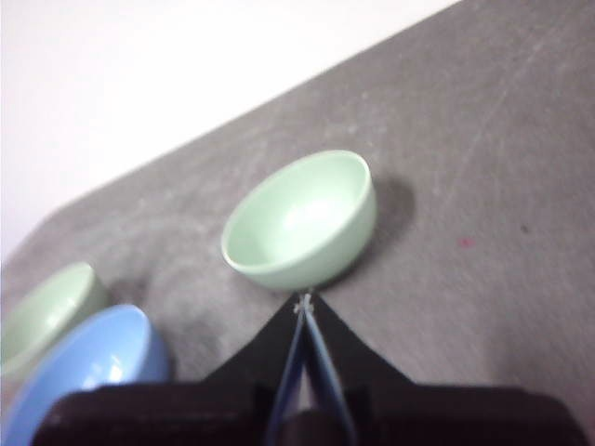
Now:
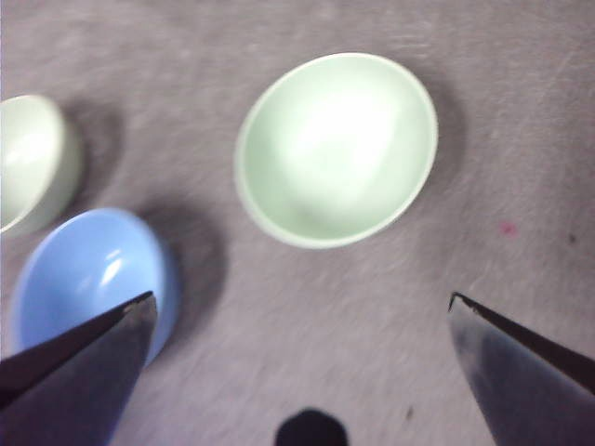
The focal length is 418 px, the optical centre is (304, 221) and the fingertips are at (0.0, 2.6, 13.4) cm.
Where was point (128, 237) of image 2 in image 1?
[128, 332]
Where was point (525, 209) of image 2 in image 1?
[476, 225]
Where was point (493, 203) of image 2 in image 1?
[447, 231]
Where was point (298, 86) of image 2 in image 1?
[275, 196]
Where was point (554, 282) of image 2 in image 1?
[520, 262]
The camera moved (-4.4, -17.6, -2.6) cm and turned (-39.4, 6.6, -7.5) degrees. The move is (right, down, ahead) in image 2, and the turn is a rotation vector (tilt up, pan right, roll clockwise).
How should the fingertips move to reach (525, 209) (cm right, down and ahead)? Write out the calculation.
In image 1: (476, 225)
Lens distortion: small
Corrected for the turn = (476, 225) rotated by (39.4, -6.6, 7.5) degrees = (475, -78)
Shift in y = -78 - 209 = -287 px
Pixels from centre = -78 - 221 = -299 px
Depth = (focal length * move down - pixels from centre * move ahead) / shift = (418 * (-17.6) - (-299) * (-2.6)) / (-287) = (-7356.8 - 777.4) / (-287) = -8134.2 / (-287) = 28.3 cm
Right of the camera = (x - centre x) * depth / focal length = (525 - 304) * 28.3 / 418 = 15.0 cm
Down from the camera = (y - centre y) * depth / focal length = (209 - 221) * 28.3 / 418 = -0.8 cm
Offset = (right, down, depth) - fingertips = (15.0, -0.8, 28.3) - (0.0, 2.6, 13.4) = (15.0, -3.4, 14.9) cm
If I closed now, would that point be between the fingertips? no
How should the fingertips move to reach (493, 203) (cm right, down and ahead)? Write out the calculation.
In image 1: (447, 231)
Lens distortion: small
Corrected for the turn = (447, 231) rotated by (39.4, -6.6, 7.5) degrees = (440, -76)
Shift in y = -76 - 203 = -279 px
Pixels from centre = -76 - 221 = -297 px
Depth = (focal length * move down - pixels from centre * move ahead) / shift = (418 * (-17.6) - (-297) * (-2.6)) / (-279) = (-7356.8 - 772.2) / (-279) = -8129 / (-279) = 29.1 cm
Right of the camera ≈ 13.0 cm
Down from the camera ≈ -1.3 cm
Offset = (right, down, depth) - fingertips = (13.0, -1.3, 29.1) - (0.0, 2.6, 13.4) = (13.0, -3.9, 15.7) cm
If I closed now, would that point be between the fingertips? no
